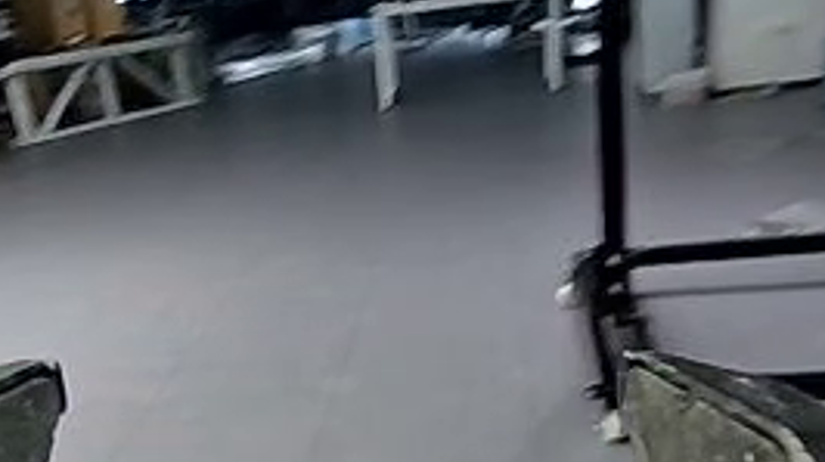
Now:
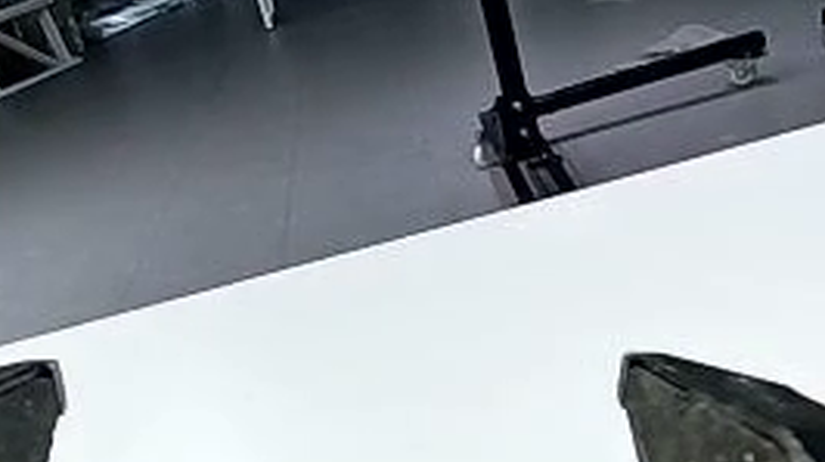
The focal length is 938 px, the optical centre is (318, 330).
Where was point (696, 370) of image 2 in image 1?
on the gripper
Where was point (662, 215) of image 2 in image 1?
out of view
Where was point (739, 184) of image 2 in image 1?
out of view
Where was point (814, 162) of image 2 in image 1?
out of view
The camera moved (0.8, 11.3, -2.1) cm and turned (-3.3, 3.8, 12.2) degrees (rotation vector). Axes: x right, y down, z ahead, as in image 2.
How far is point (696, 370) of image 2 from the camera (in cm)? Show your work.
Same point in image 1: it moves with the camera, so can't triangulate
Depth: about 9.1 cm
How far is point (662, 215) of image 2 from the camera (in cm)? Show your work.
Same point in image 1: out of view, so can't triangulate
Depth: about 41.2 cm
